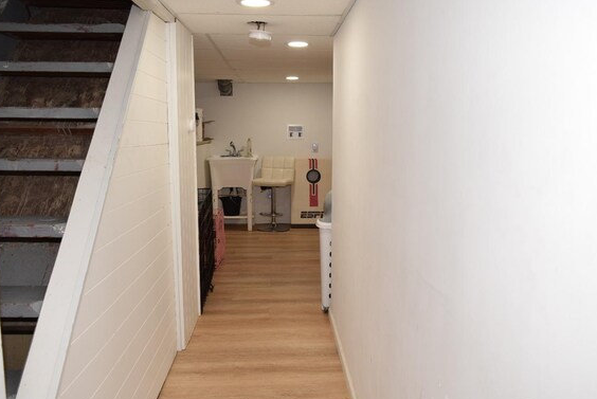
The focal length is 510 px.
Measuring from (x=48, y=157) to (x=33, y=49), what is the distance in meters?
0.70

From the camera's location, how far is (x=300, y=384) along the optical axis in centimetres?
309

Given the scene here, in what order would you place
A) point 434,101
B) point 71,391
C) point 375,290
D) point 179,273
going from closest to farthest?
1. point 434,101
2. point 71,391
3. point 375,290
4. point 179,273

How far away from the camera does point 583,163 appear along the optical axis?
73cm

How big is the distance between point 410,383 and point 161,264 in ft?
6.12

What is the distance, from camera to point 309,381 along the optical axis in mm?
3134

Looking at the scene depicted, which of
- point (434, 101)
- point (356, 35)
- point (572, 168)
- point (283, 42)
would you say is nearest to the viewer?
point (572, 168)

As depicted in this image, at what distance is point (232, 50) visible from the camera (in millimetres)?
4506

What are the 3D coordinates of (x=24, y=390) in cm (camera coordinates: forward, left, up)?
(139, 75, -52)

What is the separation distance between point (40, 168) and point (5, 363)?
81cm

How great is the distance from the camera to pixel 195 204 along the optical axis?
387cm

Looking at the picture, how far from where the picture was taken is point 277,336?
3.80 m

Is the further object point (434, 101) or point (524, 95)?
point (434, 101)

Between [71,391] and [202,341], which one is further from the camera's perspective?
[202,341]

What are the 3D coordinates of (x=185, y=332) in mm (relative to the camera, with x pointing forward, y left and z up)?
(3575, 791, -936)

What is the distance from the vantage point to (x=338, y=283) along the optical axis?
11.9ft

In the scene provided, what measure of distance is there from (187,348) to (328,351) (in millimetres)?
984

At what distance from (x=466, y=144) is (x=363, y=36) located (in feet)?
4.70

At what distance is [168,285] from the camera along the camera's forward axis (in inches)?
128

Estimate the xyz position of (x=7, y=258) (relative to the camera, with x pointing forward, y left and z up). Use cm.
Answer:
(215, 123, -25)

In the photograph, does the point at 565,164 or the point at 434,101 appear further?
the point at 434,101

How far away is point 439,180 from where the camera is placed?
1.30 meters

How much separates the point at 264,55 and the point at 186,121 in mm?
1486
